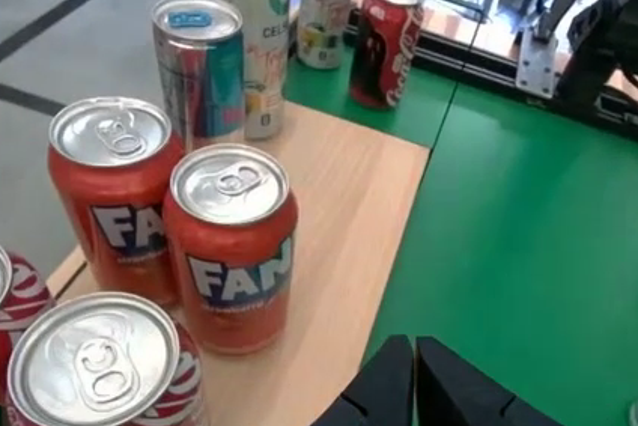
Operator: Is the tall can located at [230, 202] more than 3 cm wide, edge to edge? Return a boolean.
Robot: true
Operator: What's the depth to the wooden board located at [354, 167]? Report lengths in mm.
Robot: It's about 442 mm away.
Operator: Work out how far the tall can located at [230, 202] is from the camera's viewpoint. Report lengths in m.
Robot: Looks like 0.225 m.
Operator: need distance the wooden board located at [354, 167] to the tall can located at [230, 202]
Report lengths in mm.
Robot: Roughly 232 mm.
